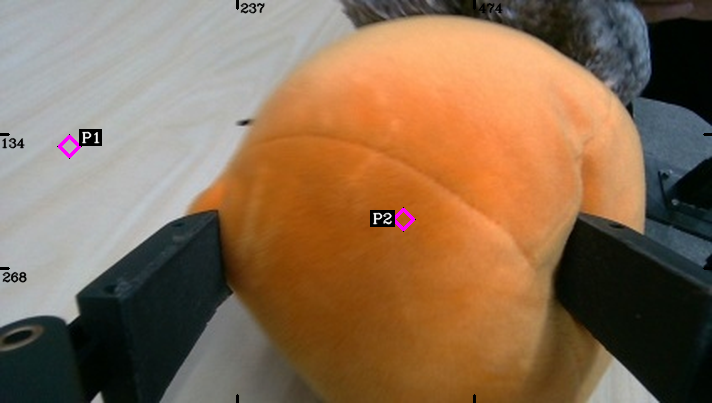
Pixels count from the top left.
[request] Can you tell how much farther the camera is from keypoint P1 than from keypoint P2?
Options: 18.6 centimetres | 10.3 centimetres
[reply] 10.3 centimetres
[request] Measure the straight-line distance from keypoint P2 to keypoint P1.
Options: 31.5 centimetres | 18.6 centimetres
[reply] 18.6 centimetres
